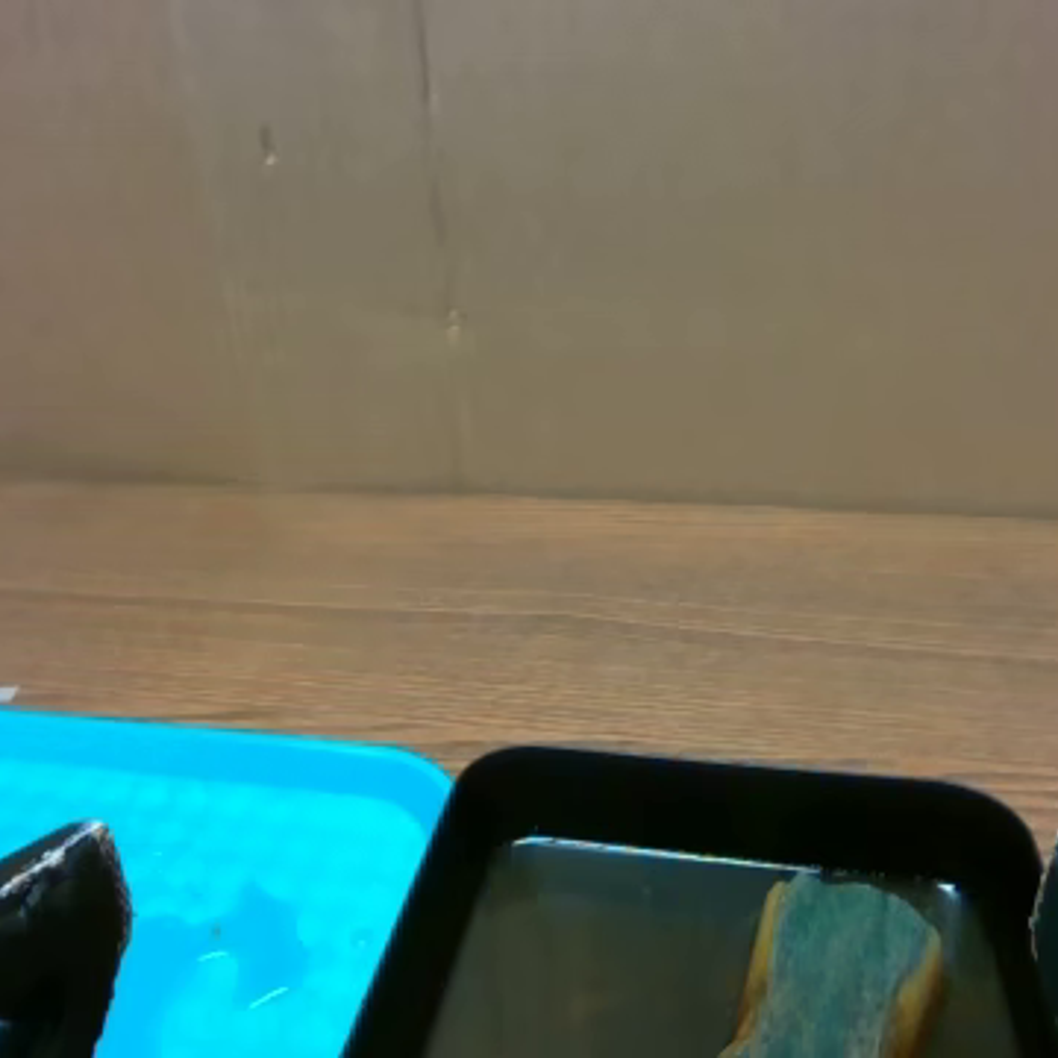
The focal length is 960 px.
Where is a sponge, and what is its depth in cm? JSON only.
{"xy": [841, 985], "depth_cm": 26.7}
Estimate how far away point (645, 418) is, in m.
0.625
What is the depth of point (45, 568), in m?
0.577
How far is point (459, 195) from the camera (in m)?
0.578
